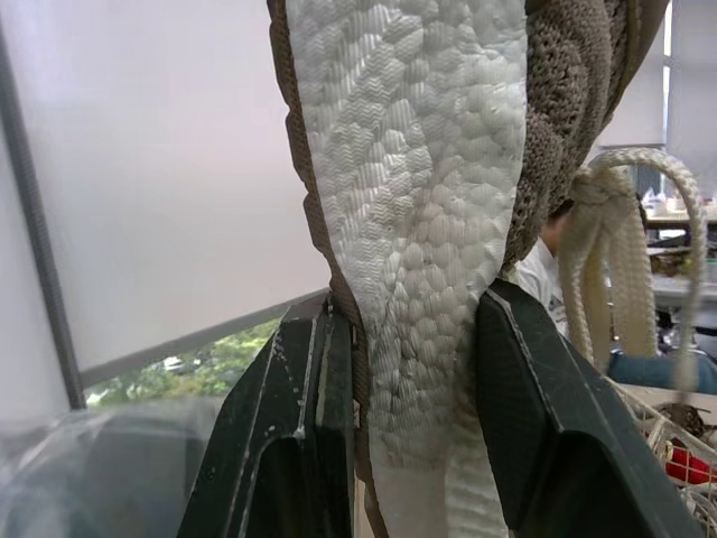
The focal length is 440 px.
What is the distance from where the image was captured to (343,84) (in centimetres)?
6.9

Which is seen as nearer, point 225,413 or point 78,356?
point 225,413

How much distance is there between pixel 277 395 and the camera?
0.208 feet

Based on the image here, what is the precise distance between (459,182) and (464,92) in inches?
0.56

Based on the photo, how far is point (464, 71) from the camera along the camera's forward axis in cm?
7.0

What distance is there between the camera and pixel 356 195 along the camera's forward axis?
0.239 feet

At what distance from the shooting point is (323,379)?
6.6 cm

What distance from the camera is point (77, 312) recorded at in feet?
2.526

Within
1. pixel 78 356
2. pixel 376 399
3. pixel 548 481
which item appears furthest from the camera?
pixel 78 356

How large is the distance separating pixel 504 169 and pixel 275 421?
5.3cm

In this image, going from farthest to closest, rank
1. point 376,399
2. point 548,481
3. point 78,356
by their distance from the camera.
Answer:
point 78,356 → point 376,399 → point 548,481

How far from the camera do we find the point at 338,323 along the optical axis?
0.259 feet

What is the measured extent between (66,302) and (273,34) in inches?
33.77

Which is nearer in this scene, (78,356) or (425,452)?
(425,452)

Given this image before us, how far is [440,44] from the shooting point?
0.228ft

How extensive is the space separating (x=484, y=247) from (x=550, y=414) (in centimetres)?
3.0

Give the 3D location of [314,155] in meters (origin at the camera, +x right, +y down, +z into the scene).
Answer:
(-0.008, -0.019, 0.072)

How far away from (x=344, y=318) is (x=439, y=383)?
21mm

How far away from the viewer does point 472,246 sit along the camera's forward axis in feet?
0.250

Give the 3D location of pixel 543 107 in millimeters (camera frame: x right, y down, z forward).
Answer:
(32, -29, 77)

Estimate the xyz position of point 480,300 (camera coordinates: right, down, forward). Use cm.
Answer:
(2.1, 0.6, 8.0)
